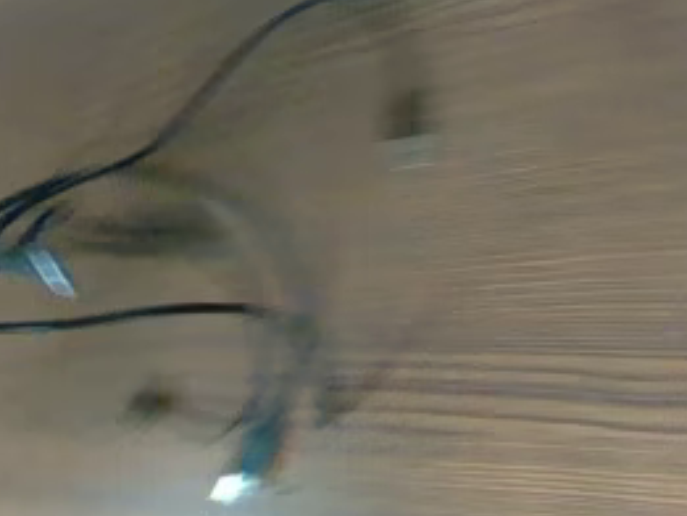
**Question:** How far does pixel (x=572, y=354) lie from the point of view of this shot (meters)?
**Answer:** 0.352 meters from the camera.

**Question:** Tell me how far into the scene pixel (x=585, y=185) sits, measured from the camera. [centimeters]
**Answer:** Somewhere near 35.2 centimeters.

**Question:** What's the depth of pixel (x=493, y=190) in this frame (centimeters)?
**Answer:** Depth: 37.4 centimeters.

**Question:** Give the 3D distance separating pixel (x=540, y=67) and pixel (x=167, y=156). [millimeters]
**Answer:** Just about 215 millimeters.

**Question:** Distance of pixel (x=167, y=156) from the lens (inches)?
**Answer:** 18.9 inches from the camera.

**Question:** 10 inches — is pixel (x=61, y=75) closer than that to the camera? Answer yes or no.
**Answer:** no

